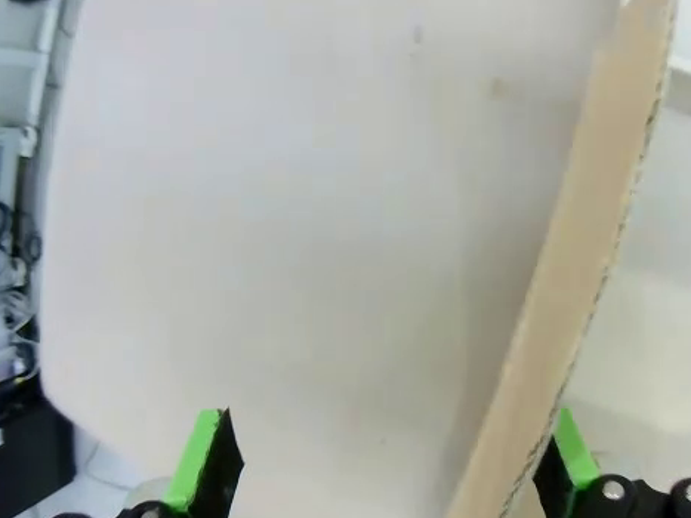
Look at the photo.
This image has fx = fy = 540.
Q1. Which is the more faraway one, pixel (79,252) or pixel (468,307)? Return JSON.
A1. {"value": "pixel (79,252)"}

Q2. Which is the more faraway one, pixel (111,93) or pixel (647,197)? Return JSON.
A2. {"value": "pixel (111,93)"}

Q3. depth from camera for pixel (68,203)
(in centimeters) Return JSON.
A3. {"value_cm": 45.5}

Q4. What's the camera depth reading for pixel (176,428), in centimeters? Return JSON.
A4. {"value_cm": 44.3}

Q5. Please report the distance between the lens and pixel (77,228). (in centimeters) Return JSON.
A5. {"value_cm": 45.5}

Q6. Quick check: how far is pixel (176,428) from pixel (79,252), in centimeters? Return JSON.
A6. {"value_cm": 18.5}

